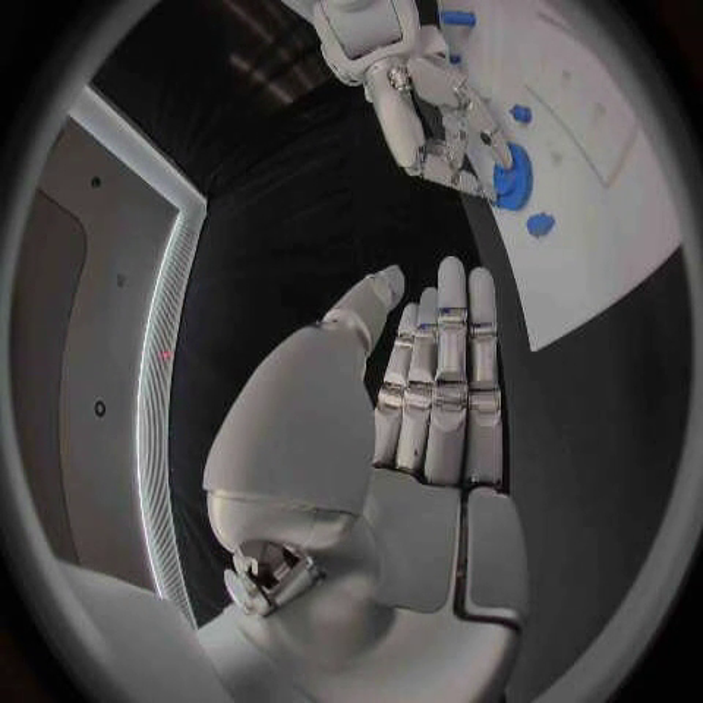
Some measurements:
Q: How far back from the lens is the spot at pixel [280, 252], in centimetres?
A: About 90.8 centimetres.
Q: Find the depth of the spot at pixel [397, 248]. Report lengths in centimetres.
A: About 71.3 centimetres.
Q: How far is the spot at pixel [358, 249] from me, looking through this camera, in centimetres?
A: About 77.3 centimetres.
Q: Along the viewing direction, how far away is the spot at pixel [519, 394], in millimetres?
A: About 226 millimetres.
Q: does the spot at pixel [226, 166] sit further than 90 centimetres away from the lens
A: Yes.
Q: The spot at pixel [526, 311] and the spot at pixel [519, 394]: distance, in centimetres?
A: About 9.8 centimetres.
